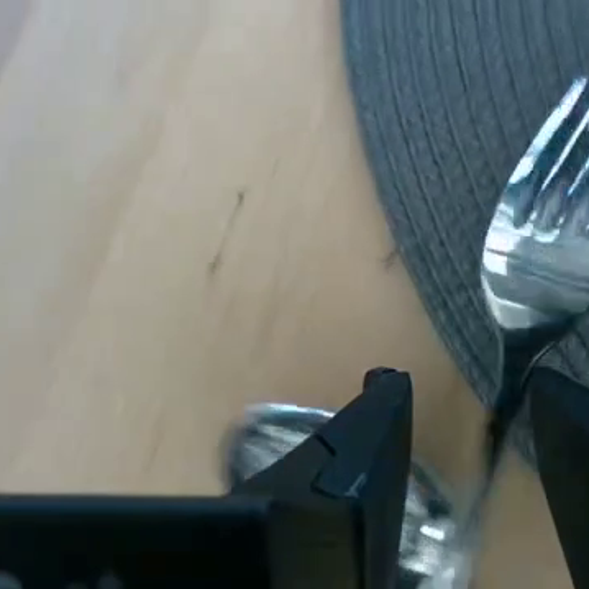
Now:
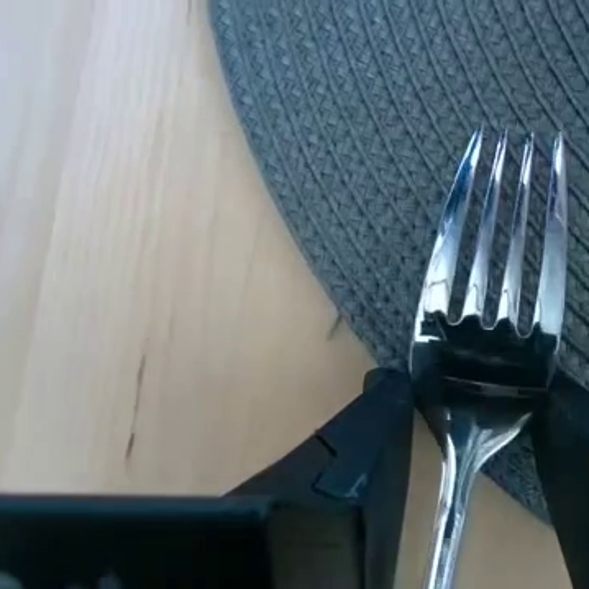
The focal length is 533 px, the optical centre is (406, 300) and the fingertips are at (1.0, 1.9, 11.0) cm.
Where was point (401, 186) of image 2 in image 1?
[475, 145]
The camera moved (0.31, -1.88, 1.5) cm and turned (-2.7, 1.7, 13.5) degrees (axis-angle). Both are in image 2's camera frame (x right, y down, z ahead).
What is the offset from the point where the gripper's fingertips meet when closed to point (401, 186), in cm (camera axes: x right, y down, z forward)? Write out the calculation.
Same point in image 1: (475, 145)
Lens distortion: small
Corrected for the turn = (475, 145) rotated by (2.7, -1.7, -13.5) degrees = (419, 108)
Parallax in y = 108 - 186 = -78 px
Pixels from centre = 108 - 300 = -192 px
Depth = (focal length * move down - pixels from centre * move ahead) / parallax = (533 * (-1.88) - (-192) * 1.5) / (-78) = (-1002.04 - (-288)) / (-78) = -714.04 / (-78) = 9.2 cm
Right of the camera = (x - centre x) * depth / focal length = (401 - 406) * 9.2 / 533 = -0.1 cm
Down from the camera = (y - centre y) * depth / focal length = (186 - 300) * 9.2 / 533 = -2.0 cm
From the fingertips = (right, down, depth) - fingertips = (-0.1, -2.0, 9.2) - (1.0, 1.9, 11.0) = (-1.1, -3.9, -1.8) cm
Between the fingers? no
